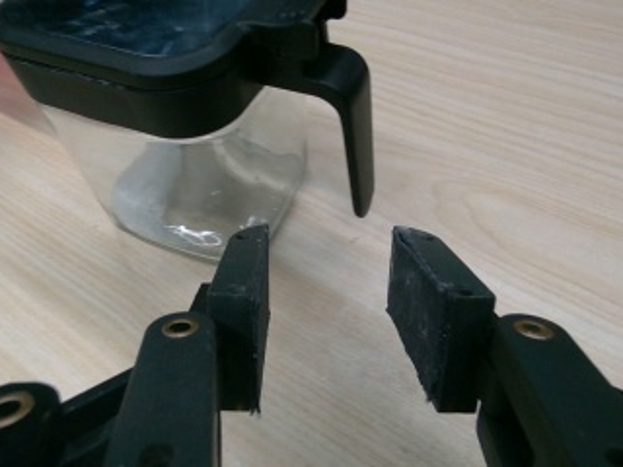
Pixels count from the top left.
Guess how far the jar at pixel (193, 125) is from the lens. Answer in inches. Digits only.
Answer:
4.2
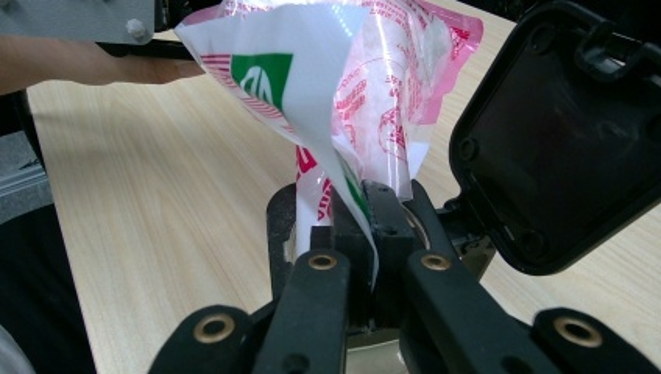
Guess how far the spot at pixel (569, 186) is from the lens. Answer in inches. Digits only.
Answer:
4.0
